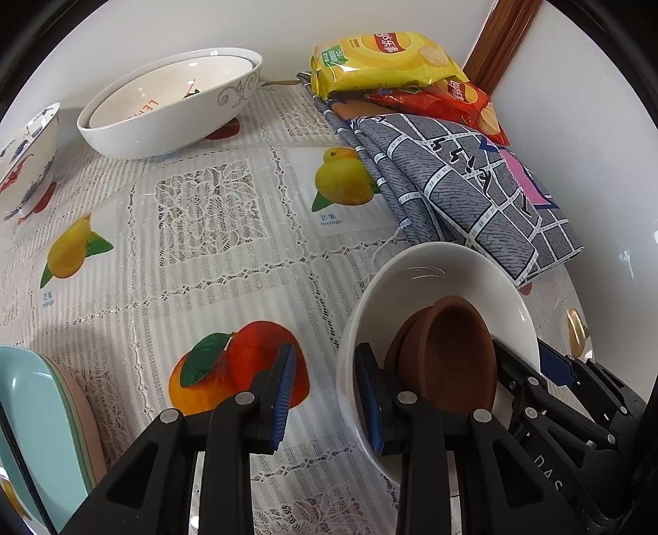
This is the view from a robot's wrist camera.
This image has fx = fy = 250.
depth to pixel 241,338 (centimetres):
14
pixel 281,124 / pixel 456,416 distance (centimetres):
27
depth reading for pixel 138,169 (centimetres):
17
